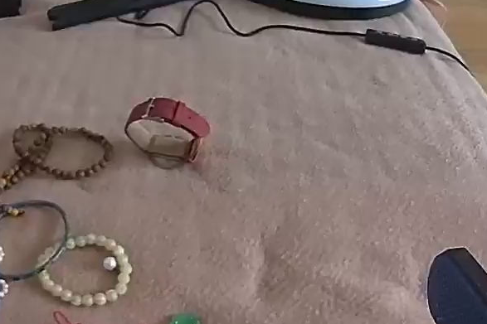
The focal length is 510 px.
Edge to edge, how wide is the red watch? In centimetres, please.
=> 6.1
Report the depth value at the jewelry at pixel (60, 292). In centimetres, please.
=> 29.6
